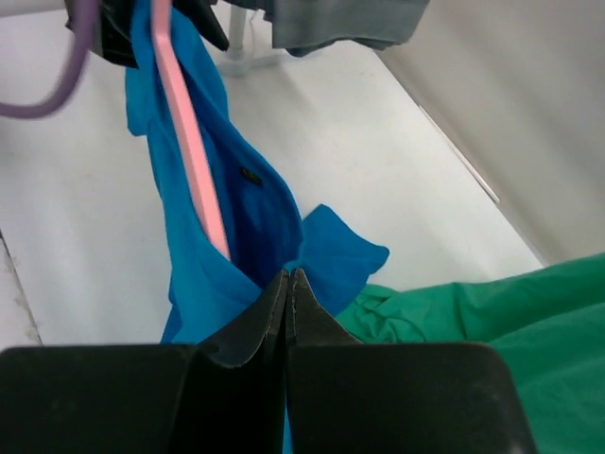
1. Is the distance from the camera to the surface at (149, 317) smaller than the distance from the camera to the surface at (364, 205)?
Yes.
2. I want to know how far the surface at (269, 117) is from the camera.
I'd estimate 628 millimeters.
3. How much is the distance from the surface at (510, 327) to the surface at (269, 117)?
I'd say 475 millimeters.
